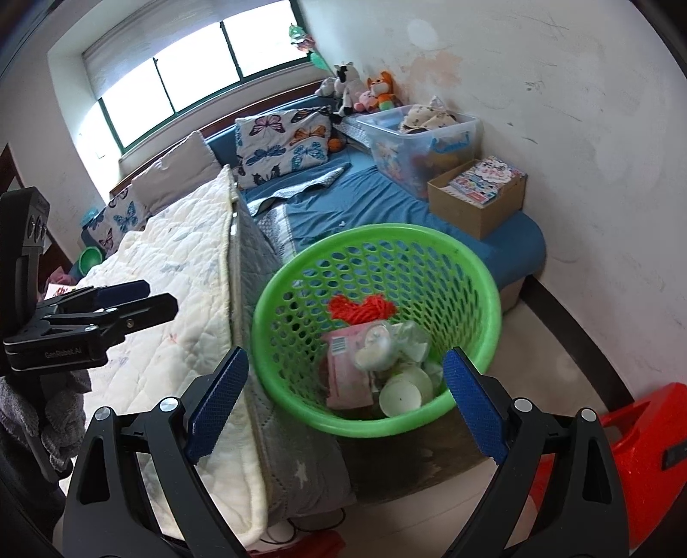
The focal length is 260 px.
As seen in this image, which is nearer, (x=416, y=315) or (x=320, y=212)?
(x=416, y=315)

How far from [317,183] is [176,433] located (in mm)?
1128

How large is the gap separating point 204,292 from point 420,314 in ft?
1.091

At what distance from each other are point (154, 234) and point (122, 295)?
0.449m

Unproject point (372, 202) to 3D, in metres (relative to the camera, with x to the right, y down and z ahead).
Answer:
(0.097, -0.265, 0.916)

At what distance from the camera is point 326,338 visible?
1.271 ft

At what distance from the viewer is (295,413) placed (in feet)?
0.681

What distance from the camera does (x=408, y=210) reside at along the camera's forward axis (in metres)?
0.834

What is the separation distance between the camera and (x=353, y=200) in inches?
37.93

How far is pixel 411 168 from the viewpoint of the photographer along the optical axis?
808 millimetres

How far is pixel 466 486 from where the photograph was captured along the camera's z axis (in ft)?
1.069

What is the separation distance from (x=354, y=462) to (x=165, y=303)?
15.04 inches

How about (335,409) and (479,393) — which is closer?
(479,393)

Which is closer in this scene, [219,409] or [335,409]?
[219,409]

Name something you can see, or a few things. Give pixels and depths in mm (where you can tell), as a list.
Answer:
- pink packet (346,374): 325 mm
- clear plastic lidded cup (376,348)
- red stool (644,451)
- white paper cup (406,393): 290 mm
- bed (172,275): 360 mm

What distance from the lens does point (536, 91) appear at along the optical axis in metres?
0.427

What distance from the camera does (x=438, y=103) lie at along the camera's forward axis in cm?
79.8

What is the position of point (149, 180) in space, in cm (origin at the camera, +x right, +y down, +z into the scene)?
(-125.6, -61.9, 127.6)
